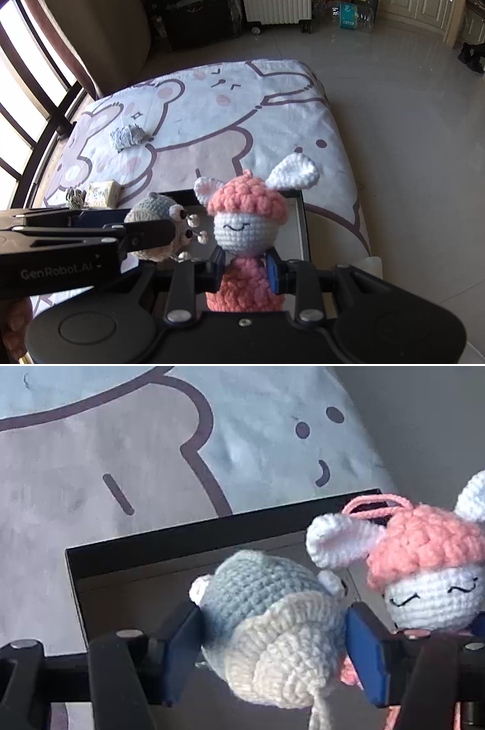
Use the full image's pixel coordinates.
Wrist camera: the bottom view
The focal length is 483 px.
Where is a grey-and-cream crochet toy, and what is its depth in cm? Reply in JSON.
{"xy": [273, 634], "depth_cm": 13.0}
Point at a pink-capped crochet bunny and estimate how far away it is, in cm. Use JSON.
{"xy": [428, 569], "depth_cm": 17.8}
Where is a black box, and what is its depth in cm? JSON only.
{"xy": [147, 557], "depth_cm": 26.5}
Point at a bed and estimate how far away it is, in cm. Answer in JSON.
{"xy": [82, 391], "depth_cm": 35.3}
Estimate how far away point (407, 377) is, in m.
0.809
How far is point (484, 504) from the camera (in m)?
0.191
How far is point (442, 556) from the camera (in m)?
0.175
